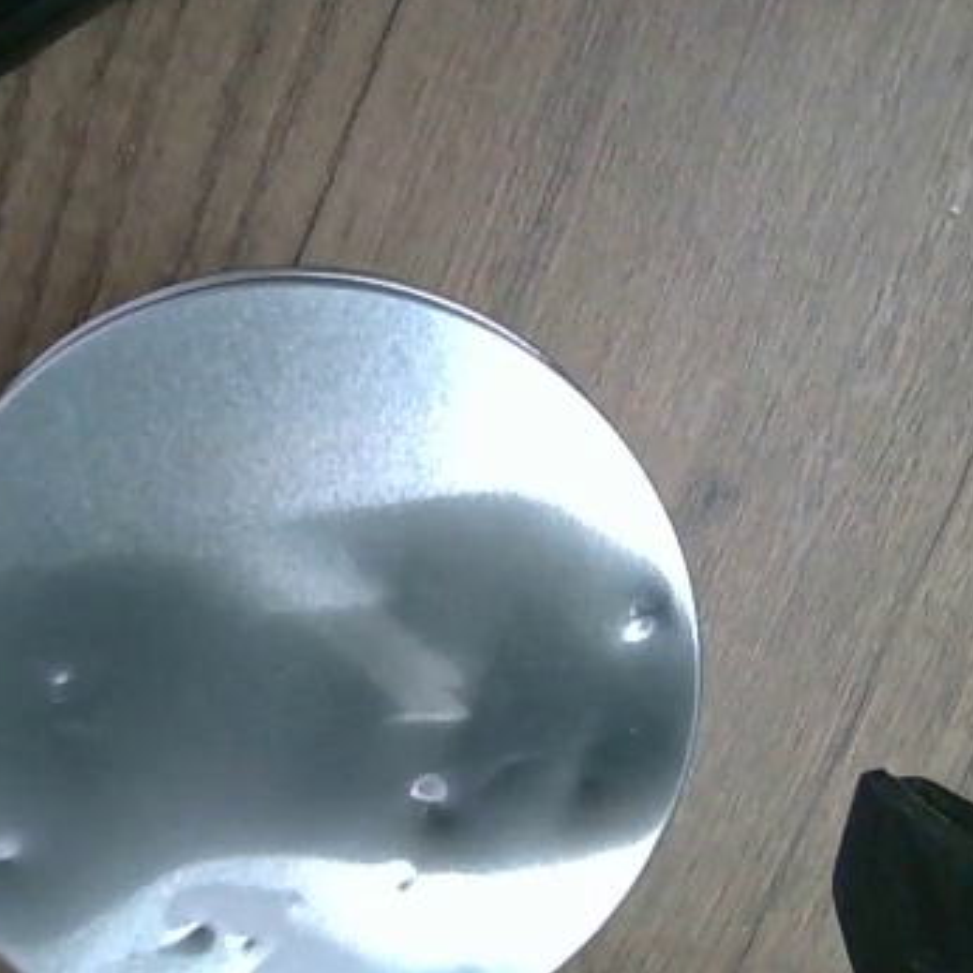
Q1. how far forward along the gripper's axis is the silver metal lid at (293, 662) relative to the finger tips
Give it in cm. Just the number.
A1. 2.0

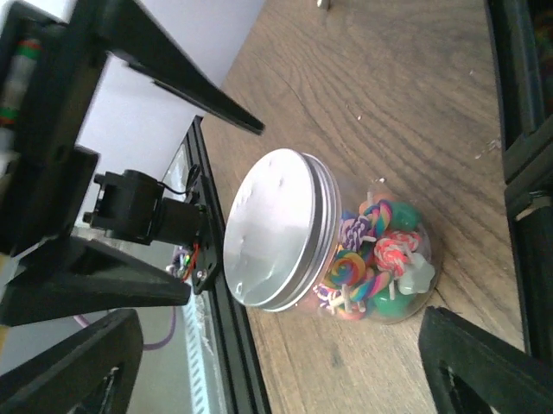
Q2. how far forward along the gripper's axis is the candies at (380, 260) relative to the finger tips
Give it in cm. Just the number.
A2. 8.4

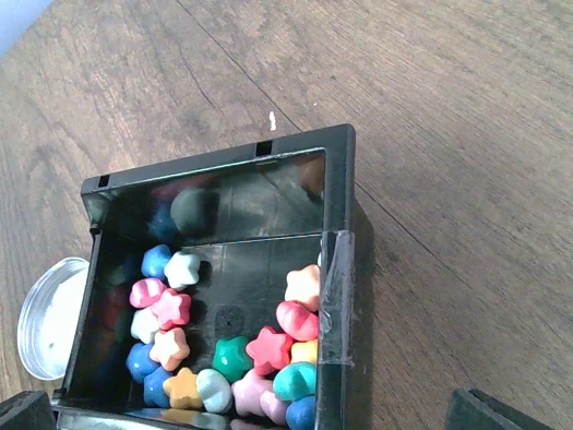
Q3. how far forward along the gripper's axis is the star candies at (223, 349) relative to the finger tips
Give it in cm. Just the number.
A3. 11.0

